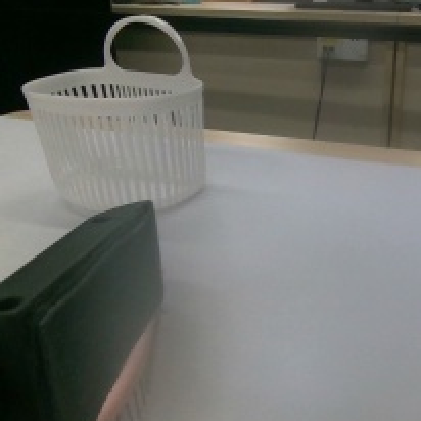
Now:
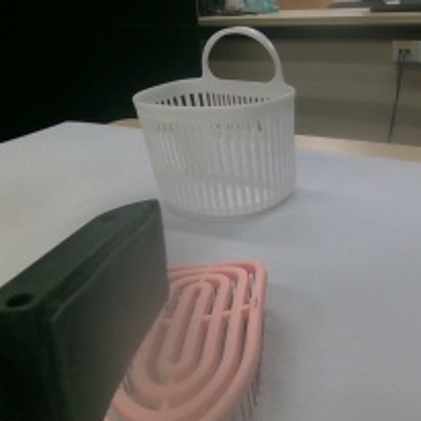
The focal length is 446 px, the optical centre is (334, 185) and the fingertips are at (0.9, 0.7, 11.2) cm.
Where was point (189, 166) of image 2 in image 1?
[87, 161]
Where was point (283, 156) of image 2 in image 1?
[191, 150]
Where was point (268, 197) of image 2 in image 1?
[176, 193]
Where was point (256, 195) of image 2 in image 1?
[162, 191]
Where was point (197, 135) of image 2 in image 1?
[96, 128]
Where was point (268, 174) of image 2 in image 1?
[175, 169]
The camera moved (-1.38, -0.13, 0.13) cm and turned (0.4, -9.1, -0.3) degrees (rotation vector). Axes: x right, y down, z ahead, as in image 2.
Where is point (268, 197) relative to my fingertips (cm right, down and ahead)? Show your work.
Same point in image 1: (176, 193)
Lens distortion: small, but the parallax is too slight for a reliable depth
Depth by eye ≈ 36.7 cm
Right of the camera = (x - centre x) * depth / focal length = (268 - 334) * 36.7 / 446 = -5.4 cm
Down from the camera = (y - centre y) * depth / focal length = (197 - 185) * 36.7 / 446 = 1.0 cm
Offset = (right, down, depth) - fingertips = (-5.4, 1.0, 36.7) - (0.9, 0.7, 11.2) = (-6.3, 0.3, 25.5) cm
Would closing now pinch that exact spot? no
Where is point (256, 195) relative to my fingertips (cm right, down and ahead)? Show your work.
Same point in image 1: (162, 191)
Lens distortion: small
With the camera's turn undone = (162, 191) rotated by (-0.4, 9.1, 0.3) degrees = (239, 193)
Parallax in x = 239 - 256 = -17 px
Pixels from centre = 239 - 334 = -95 px
Depth = (focal length * move right - pixels from centre * move ahead) / parallax = (446 * (-1.38) - (-95) * 0.13) / (-17) = (-615.48 - (-12.35)) / (-17) = -603.13 / (-17) = 35.5 cm
Right of the camera = (x - centre x) * depth / focal length = (256 - 334) * 35.5 / 446 = -6.2 cm
Down from the camera = (y - centre y) * depth / focal length = (195 - 185) * 35.5 / 446 = 0.8 cm
Offset = (right, down, depth) - fingertips = (-6.2, 0.8, 35.5) - (0.9, 0.7, 11.2) = (-7.1, 0.1, 24.3) cm
Would closing now pinch that exact spot? no
